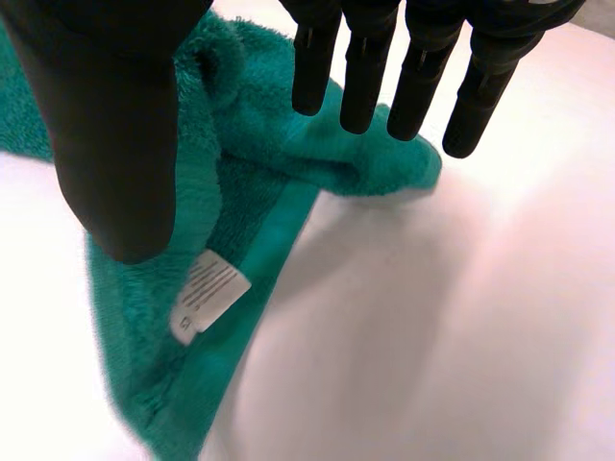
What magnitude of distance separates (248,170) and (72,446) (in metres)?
0.16

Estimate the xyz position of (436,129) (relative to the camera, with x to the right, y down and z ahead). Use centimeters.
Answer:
(10.5, -7.8, 29.9)

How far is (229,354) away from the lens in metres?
0.17

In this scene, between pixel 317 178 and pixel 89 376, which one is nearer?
pixel 89 376

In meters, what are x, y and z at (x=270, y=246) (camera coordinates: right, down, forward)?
(-0.018, 0.010, 0.209)

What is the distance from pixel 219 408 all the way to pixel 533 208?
0.23m

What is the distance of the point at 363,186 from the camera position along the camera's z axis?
233mm

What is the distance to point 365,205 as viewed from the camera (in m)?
0.23

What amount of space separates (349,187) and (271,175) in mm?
48

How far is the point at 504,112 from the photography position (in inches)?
12.29

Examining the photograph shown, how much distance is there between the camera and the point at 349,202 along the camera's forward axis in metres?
0.23

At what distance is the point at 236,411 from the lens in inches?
6.47

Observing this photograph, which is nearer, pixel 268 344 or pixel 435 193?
pixel 268 344

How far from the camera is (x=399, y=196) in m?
0.24

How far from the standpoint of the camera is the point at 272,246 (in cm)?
20.8

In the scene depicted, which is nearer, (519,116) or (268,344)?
(268,344)
